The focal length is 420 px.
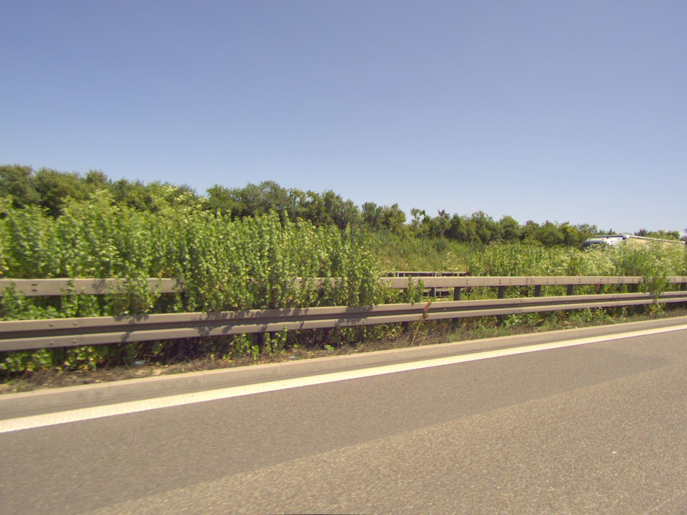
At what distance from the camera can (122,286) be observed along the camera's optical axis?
4.81 meters

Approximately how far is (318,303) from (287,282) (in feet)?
2.15

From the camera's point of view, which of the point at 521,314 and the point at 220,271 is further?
the point at 521,314

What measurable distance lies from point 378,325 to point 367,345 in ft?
2.27

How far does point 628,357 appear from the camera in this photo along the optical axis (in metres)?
6.87

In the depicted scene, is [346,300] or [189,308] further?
[346,300]

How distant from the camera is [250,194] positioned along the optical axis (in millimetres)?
32797

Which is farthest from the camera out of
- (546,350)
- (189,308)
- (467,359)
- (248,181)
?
(248,181)

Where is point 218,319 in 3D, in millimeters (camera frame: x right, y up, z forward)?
(-1662, -796, 5542)

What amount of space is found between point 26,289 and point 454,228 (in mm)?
45464

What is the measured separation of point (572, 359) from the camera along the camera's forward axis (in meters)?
6.54

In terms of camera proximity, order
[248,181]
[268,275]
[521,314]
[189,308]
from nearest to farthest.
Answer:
[189,308] < [268,275] < [521,314] < [248,181]

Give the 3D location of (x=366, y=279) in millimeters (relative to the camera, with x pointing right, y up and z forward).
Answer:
(343, -323, 6597)

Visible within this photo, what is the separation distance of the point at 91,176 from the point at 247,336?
93.7ft

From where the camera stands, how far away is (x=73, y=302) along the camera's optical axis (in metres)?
5.49

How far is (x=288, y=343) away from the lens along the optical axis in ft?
20.9

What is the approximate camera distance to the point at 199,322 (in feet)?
17.8

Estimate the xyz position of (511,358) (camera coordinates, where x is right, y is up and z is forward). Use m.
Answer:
(2.54, -1.48, 6.54)

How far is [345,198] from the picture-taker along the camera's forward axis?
38.5 meters

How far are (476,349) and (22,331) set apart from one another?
6.27 m

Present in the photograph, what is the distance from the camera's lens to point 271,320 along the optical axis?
5892mm

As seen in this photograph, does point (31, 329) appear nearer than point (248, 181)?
Yes

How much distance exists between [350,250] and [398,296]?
1.76m
